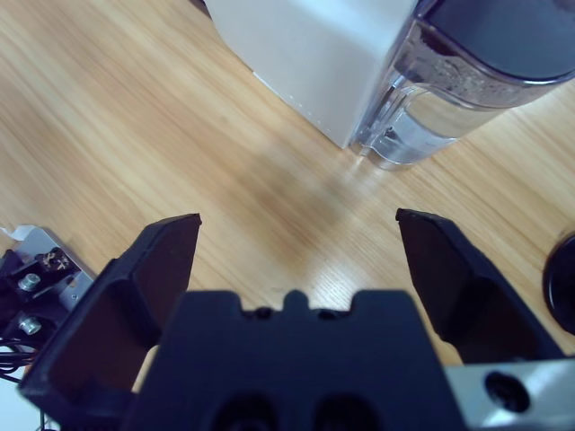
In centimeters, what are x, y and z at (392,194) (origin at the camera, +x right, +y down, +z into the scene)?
(9.9, -3.4, 27.1)

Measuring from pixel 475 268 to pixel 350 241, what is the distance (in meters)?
0.196

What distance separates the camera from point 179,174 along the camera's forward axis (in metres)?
0.280

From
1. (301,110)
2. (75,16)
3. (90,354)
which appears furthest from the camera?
(75,16)

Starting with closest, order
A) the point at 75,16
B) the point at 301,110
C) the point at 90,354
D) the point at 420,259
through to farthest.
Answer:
the point at 90,354 < the point at 420,259 < the point at 301,110 < the point at 75,16

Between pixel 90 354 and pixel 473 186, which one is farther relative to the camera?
pixel 473 186

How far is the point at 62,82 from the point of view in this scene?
0.948 feet

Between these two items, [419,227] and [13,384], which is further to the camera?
[13,384]

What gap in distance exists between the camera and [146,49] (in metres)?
0.286

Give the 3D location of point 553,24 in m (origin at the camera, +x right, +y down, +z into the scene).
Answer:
(0.109, -0.086, 0.104)

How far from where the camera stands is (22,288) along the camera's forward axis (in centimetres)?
24.0

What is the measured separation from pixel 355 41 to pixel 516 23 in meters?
0.068

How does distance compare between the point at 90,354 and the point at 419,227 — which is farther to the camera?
the point at 419,227

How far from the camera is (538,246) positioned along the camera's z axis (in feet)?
0.865

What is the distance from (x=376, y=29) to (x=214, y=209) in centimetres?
21.0

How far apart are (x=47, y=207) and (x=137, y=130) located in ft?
0.428

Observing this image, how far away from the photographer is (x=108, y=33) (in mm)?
289

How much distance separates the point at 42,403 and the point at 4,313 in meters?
0.275

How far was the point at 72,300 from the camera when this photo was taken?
27.2 cm

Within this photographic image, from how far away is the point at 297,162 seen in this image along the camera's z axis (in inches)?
10.86

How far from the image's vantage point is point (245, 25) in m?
0.209

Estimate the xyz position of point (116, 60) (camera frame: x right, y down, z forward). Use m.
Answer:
(-0.195, -0.184, 0.287)

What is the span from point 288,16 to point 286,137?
0.407 feet
